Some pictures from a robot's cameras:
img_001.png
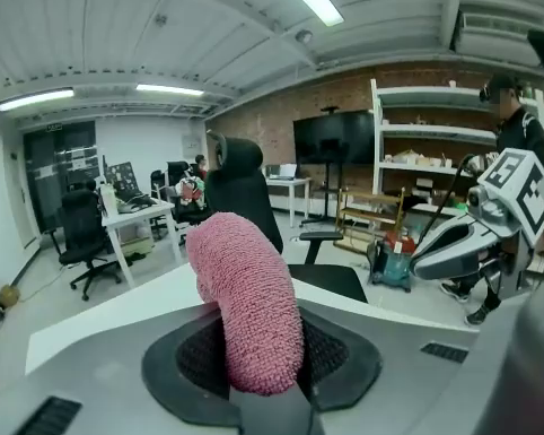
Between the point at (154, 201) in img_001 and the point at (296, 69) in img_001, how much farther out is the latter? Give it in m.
~1.17 meters
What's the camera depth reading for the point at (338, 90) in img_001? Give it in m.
~2.32 meters
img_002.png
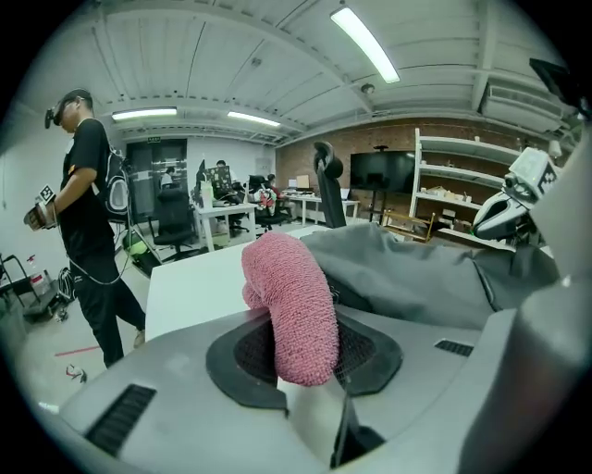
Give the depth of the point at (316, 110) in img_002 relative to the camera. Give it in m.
~2.60 meters
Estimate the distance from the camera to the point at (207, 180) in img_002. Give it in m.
~1.16 meters
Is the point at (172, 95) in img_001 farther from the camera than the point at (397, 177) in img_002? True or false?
True
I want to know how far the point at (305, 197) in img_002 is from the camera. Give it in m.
~3.35 meters
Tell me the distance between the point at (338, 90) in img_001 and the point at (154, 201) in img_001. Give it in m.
~3.03 meters
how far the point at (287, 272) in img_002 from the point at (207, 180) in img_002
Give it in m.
~1.50 meters
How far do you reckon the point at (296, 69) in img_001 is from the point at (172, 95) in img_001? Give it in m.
~2.74 meters
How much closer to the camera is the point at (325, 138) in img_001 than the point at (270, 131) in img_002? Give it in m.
1.24 meters
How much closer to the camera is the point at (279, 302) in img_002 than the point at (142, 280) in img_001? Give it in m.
1.42 meters
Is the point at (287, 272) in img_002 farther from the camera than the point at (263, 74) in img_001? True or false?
False
